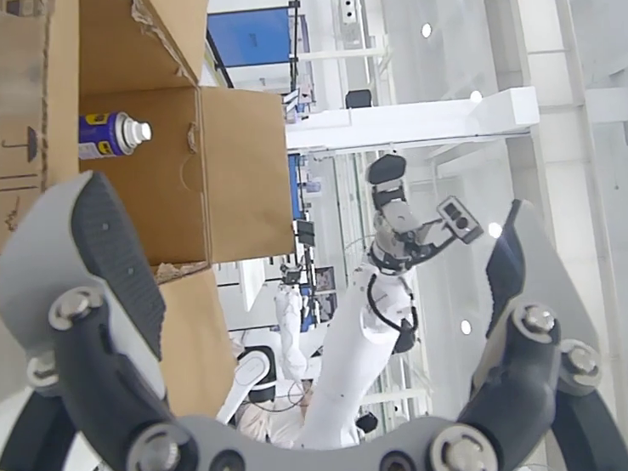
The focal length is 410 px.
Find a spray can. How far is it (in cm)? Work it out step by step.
Location: (104, 133)
Edges: (112, 113), (116, 156)
Size in the image = √((116 − 112)² + (156 − 113)²) = 43 px
Actual size ≈ 4.5 cm
Distance = focal length × actual size ÷ size in the image = 410 × 4.5 ÷ 43 = 42.9 cm
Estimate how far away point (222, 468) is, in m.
0.060
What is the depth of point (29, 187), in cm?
19.9
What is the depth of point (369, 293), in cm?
60.5
